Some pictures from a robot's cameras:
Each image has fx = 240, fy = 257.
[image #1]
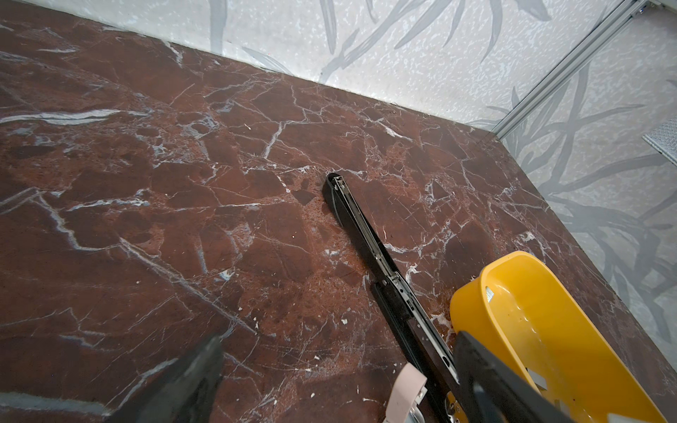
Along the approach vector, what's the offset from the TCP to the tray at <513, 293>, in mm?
197

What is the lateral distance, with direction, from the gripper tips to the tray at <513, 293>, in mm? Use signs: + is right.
263

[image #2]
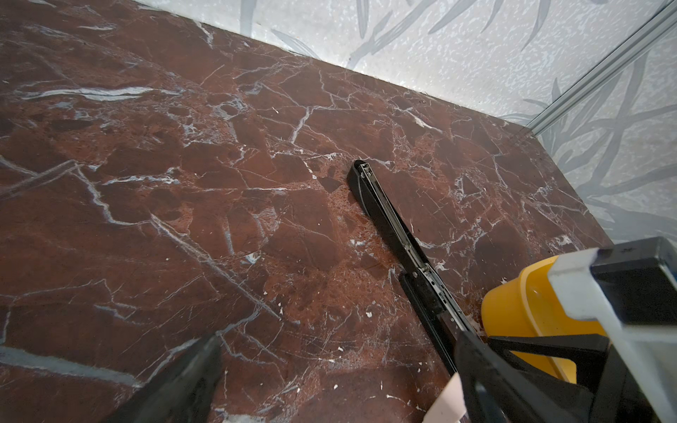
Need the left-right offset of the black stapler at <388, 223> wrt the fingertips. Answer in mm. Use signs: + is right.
60

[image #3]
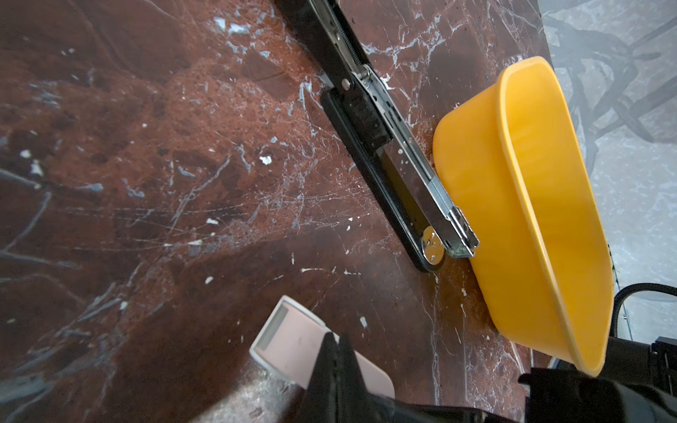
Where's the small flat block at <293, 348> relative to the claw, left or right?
left

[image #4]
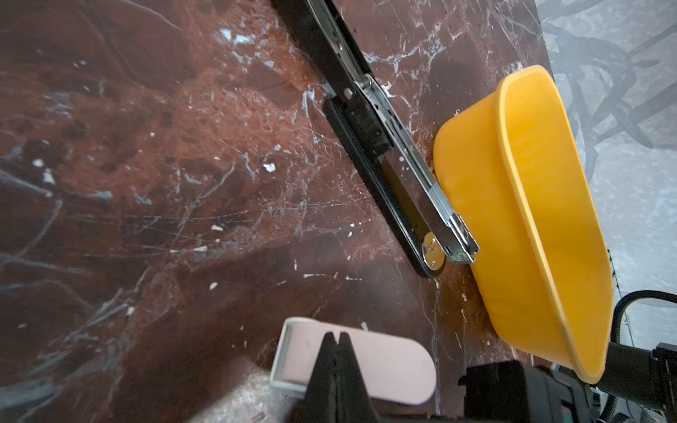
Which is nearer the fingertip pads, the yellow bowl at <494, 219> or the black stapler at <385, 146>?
black stapler

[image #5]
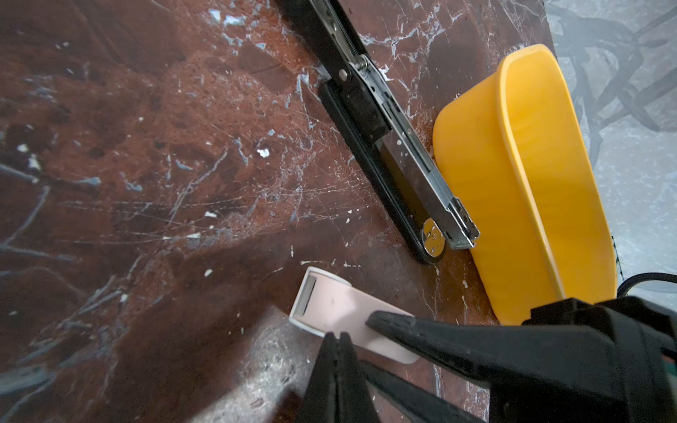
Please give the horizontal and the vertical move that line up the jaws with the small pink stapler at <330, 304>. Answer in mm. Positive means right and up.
[-2, 0]

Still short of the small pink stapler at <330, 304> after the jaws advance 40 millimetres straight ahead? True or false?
false

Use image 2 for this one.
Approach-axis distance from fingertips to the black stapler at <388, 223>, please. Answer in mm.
171

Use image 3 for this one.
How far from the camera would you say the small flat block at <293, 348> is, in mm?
103

